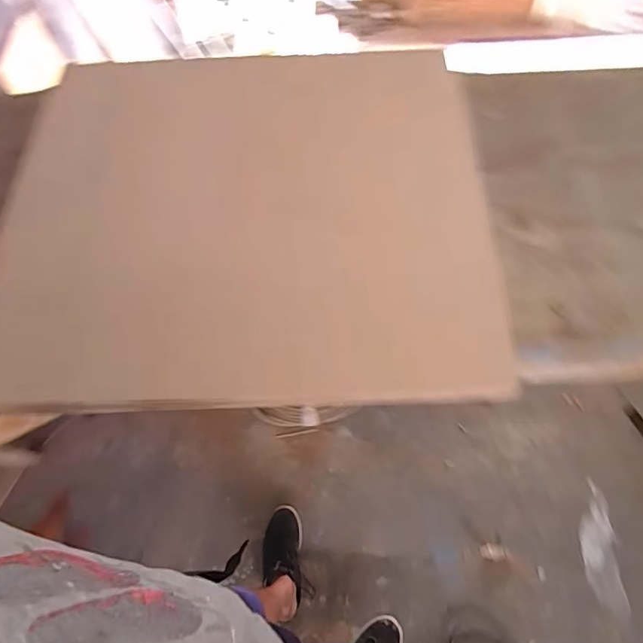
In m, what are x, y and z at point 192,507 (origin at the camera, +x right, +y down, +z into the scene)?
(-0.390, 0.562, 1.332)

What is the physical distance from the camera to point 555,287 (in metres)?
0.662

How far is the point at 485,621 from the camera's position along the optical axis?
112.1 centimetres

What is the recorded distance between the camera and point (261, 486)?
1.351 m

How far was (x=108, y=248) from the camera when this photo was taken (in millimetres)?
952

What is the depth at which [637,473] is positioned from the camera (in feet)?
4.050

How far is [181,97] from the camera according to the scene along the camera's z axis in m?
0.833

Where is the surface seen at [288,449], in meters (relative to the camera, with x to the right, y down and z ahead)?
(-0.103, 0.406, 1.385)

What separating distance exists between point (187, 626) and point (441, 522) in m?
1.154

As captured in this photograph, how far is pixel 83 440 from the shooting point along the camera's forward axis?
4.721 ft

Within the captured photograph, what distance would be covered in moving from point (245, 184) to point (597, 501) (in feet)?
4.283

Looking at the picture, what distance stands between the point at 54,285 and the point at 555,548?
4.694ft

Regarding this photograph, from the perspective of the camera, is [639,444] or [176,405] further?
[639,444]

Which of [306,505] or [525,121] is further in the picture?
[306,505]

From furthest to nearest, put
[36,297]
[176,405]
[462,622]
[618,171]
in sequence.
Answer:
[462,622]
[36,297]
[618,171]
[176,405]

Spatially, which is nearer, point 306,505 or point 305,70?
point 305,70

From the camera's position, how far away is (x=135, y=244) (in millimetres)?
972

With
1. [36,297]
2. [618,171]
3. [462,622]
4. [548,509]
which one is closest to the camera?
[618,171]

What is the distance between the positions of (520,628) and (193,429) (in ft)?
3.539

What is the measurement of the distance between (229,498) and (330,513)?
0.312m

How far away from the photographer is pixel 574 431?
4.264ft

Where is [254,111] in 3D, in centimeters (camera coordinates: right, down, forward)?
(-13.2, -41.2, 85.0)

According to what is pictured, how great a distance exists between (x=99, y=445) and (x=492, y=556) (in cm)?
124.5
